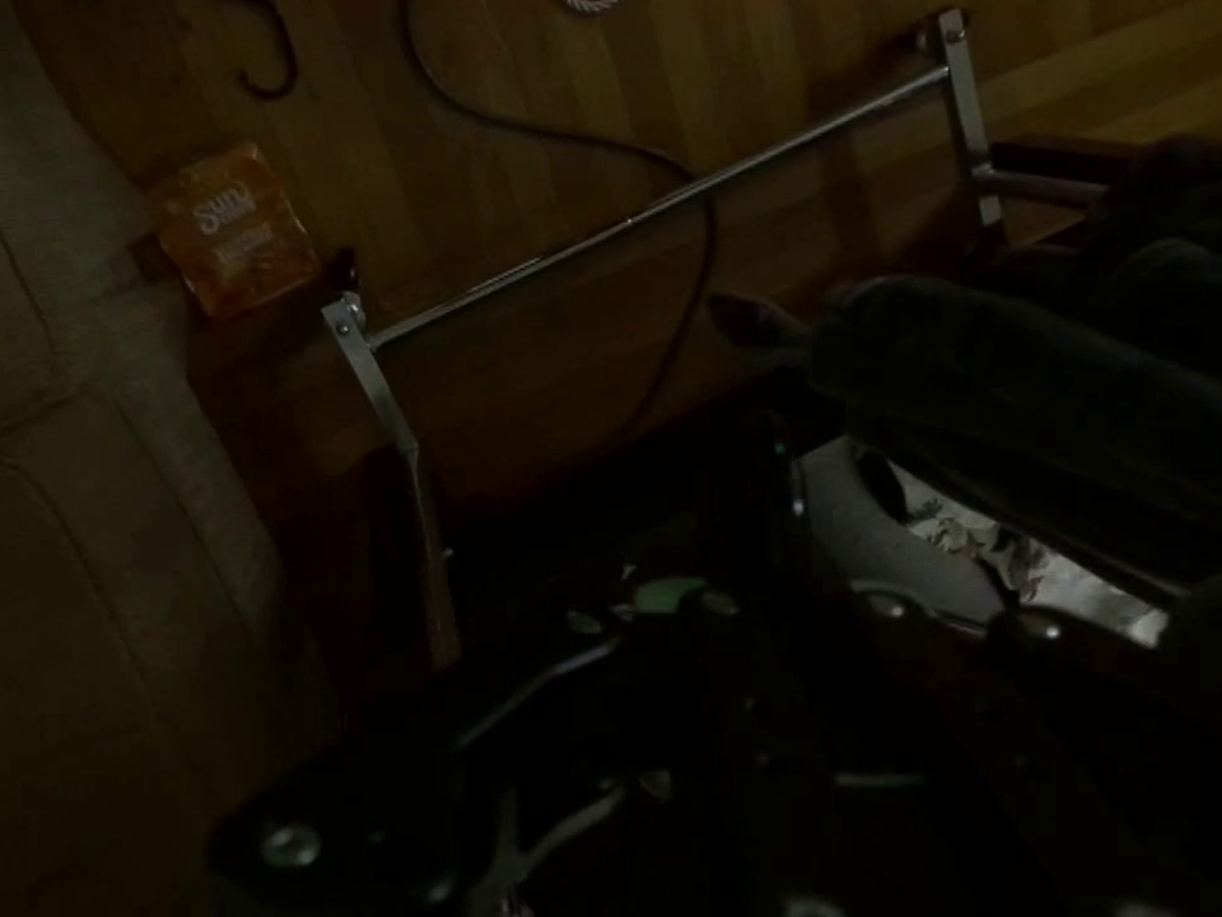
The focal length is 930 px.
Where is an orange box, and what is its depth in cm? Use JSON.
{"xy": [231, 233], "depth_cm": 98.9}
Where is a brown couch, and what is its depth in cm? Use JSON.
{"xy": [38, 685], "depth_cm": 62.3}
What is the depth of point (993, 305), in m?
0.377
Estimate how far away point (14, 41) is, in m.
0.826
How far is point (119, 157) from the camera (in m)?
0.950
